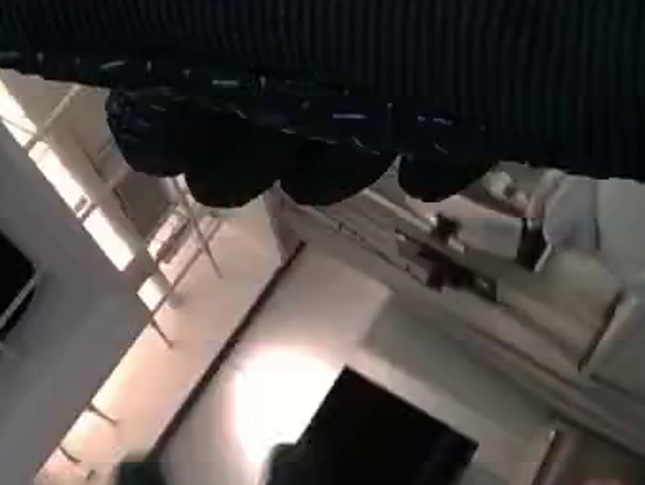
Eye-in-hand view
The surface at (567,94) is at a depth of 6.3 cm.
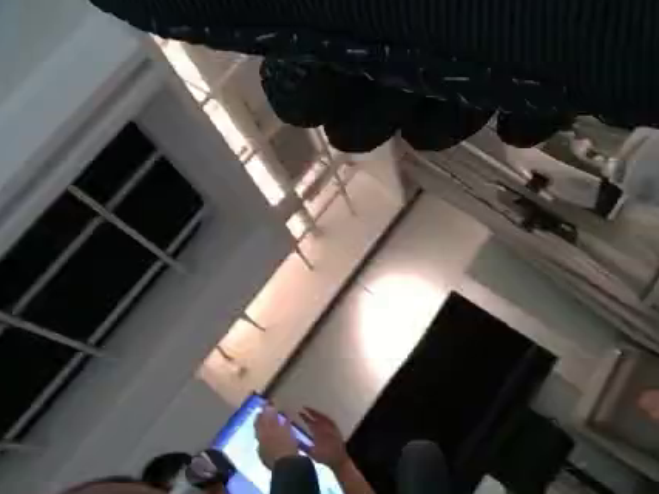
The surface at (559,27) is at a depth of 6.0 cm.
